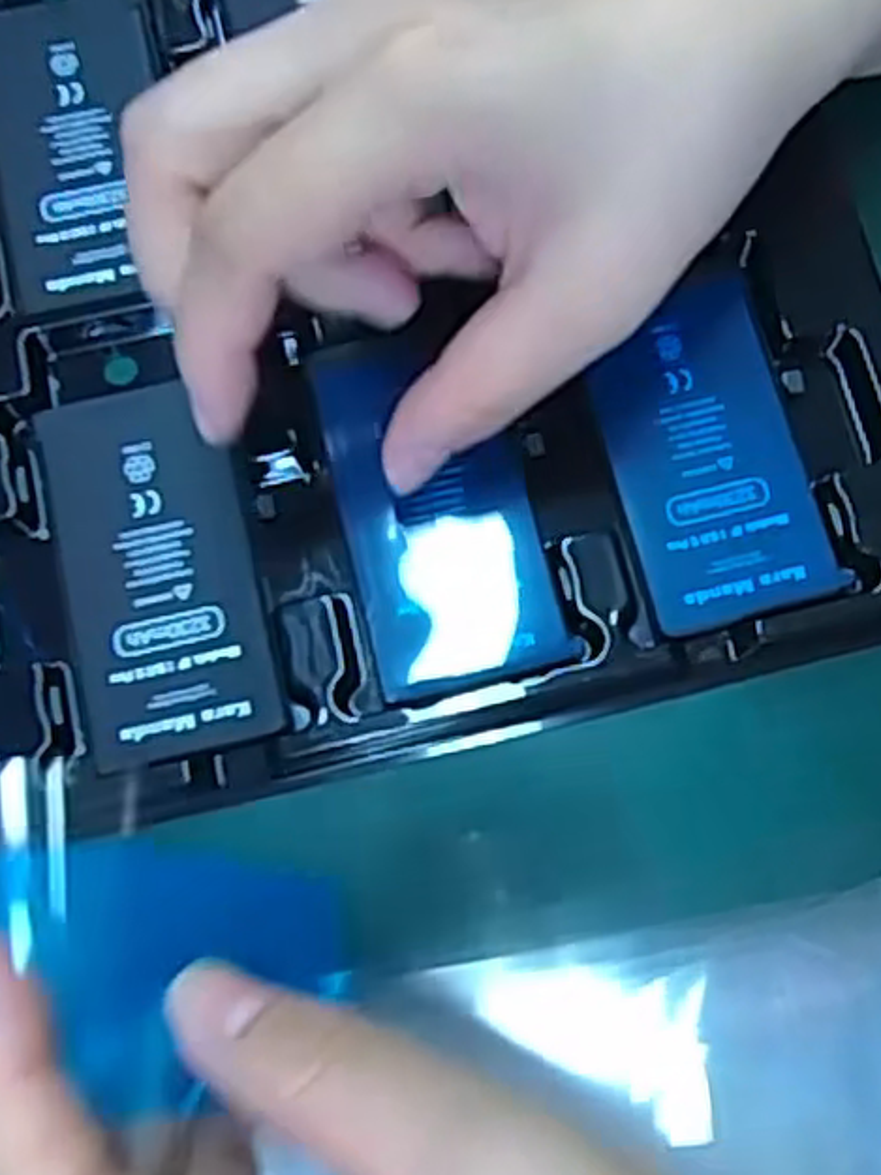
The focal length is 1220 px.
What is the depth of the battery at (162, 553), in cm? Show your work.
Opposite edges: (113, 395), (192, 755)
Real size: about 8.1 cm
Size in the image = sqrt((192 - 113)^2 + (755 - 395)^2) = 369 px
Distance = focal length * real size / size in the image = 1220 * 8.1 / 369 = 26.8 cm
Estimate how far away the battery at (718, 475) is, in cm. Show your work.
Opposite edges: (693, 275), (808, 602)
Real size: about 8.0 cm
Size in the image = sqrt((808 - 693)^2 + (602 - 275)^2) = 347 px
Distance = focal length * real size / size in the image = 1220 * 8.0 / 347 = 28.1 cm
